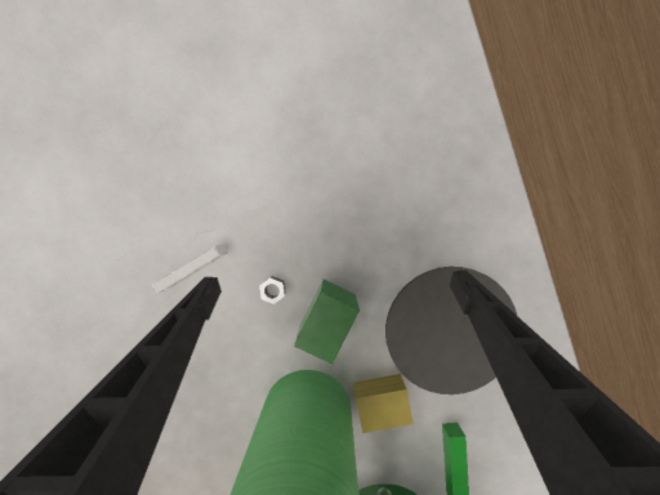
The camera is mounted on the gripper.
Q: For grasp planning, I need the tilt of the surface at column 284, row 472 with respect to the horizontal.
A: 90 deg
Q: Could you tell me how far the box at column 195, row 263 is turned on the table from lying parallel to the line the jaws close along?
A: 29 deg
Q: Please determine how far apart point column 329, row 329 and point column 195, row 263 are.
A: 10 centimetres
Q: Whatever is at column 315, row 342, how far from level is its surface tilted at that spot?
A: 0 deg
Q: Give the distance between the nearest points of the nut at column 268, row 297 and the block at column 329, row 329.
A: 2 centimetres
